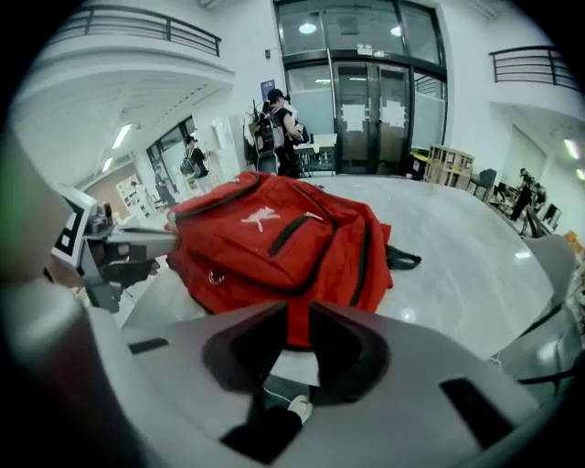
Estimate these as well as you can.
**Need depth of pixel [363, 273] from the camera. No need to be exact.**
193mm.

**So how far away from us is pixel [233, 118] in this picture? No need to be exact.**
2211mm.

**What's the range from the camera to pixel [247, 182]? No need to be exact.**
283mm.

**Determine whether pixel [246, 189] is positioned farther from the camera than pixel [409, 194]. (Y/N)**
N.

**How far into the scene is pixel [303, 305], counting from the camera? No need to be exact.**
168mm.

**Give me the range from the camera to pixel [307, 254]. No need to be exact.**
209mm.

